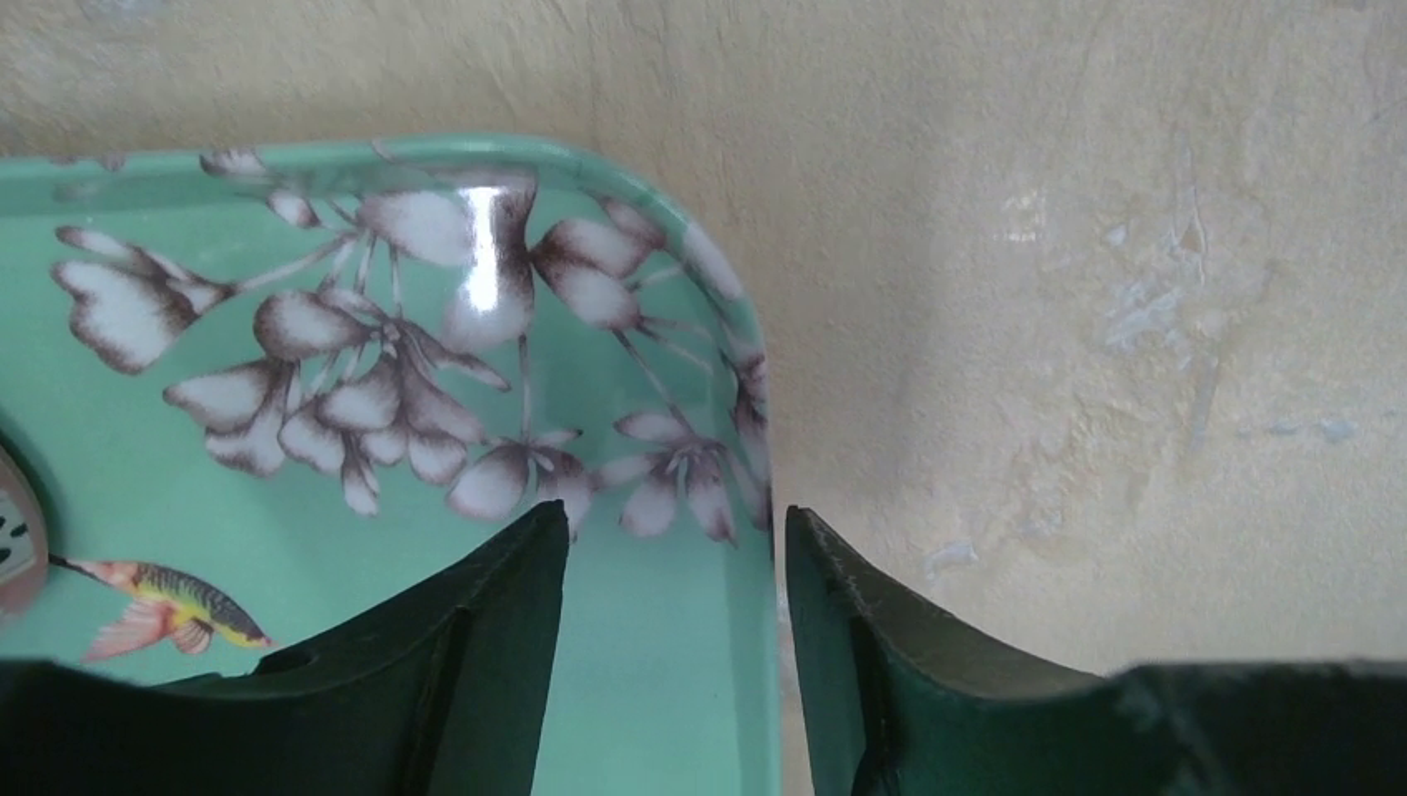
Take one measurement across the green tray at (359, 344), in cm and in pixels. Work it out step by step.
Physical size ≈ 16.4 cm
Opposite edges: (25, 465), (769, 465)
Size in pixels = 769 - 25 = 744 px
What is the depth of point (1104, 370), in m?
0.147
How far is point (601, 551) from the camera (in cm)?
16.8
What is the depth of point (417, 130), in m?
0.124
